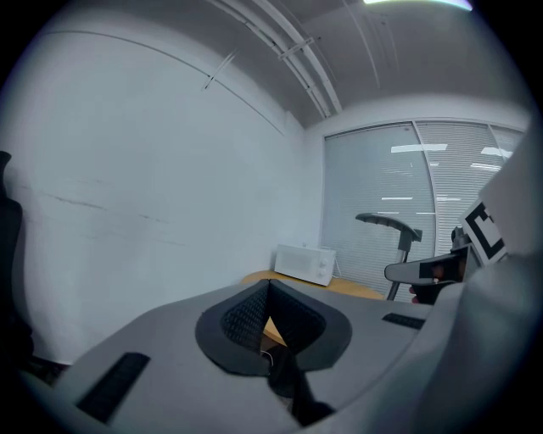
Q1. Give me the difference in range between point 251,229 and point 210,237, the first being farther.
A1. 23.6 centimeters

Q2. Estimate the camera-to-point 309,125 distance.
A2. 159.7 centimeters

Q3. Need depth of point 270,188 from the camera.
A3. 109.9 centimeters

